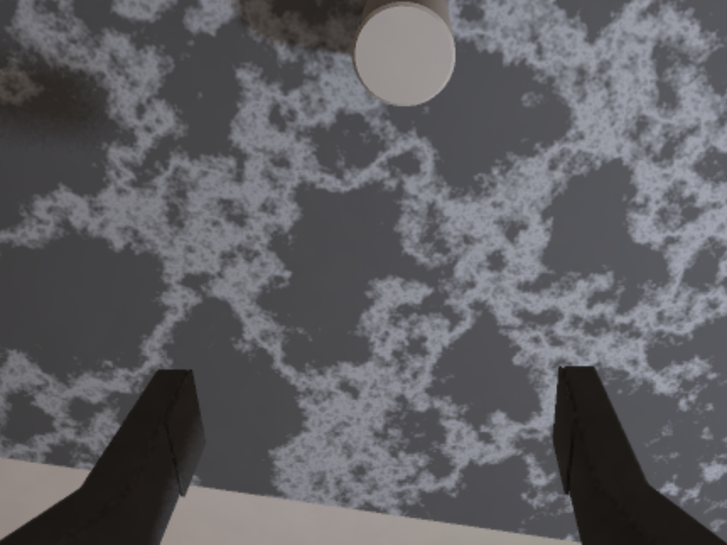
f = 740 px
[INFO] point column 388, row 274 depth from viewpoint: 291 millimeters
[INFO] the cylinder at column 403, row 43 depth from viewpoint: 198 millimeters
[INFO] camera depth of point column 454, row 476: 343 millimeters
[INFO] point column 636, row 274 depth estimate: 283 millimeters
[INFO] est. distance the cylinder at column 403, row 43 to point column 464, row 350: 147 millimeters
[INFO] closer one (point column 464, row 350, point column 88, row 54): point column 88, row 54
[INFO] which farther point column 420, row 117 vs point column 103, row 439: point column 103, row 439
